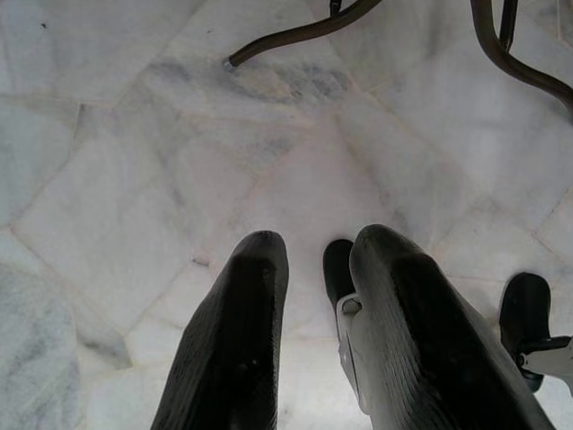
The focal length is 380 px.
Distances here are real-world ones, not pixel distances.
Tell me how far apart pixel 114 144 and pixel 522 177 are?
2.473 ft

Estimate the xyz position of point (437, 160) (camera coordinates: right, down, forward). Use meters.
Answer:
(0.270, -0.097, 0.662)

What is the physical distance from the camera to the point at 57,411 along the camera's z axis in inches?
27.24

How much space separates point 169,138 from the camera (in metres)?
0.708

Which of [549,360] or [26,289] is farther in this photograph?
[26,289]

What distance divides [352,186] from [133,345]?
49.3cm

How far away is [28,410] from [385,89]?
0.888 meters

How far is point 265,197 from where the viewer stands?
2.239 feet

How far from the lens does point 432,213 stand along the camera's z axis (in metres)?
0.656

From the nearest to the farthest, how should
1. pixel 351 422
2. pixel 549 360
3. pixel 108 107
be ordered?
1. pixel 549 360
2. pixel 351 422
3. pixel 108 107

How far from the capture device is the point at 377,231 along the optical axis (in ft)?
0.301

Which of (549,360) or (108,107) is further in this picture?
(108,107)

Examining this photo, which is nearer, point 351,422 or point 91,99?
point 351,422

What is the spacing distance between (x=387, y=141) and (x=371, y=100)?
0.082 m

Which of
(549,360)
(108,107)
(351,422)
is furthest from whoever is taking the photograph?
(108,107)

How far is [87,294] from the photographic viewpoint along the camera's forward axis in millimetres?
701

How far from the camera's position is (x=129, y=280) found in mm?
695

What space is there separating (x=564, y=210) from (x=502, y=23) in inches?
13.19

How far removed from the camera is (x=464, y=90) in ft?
2.188

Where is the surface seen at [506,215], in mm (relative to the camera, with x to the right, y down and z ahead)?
(385, 1, 645)

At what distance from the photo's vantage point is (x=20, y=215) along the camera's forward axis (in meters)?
0.729

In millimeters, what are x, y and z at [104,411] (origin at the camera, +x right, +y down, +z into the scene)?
(-333, 359, 682)

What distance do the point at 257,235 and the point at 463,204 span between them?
2.100 ft
